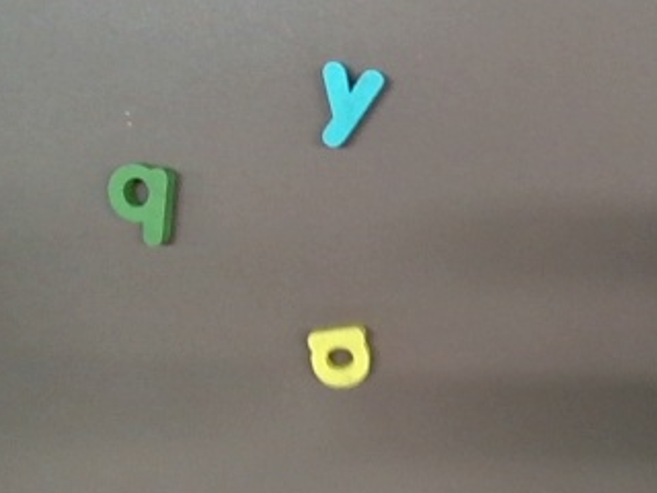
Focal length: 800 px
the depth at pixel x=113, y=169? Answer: ~34.4 cm
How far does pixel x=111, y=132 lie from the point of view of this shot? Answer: ~34.1 cm
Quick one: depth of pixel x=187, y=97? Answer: ~33.2 cm
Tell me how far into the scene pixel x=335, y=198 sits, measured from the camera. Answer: ~33.0 cm
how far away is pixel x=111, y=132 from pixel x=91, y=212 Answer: ~3.5 cm
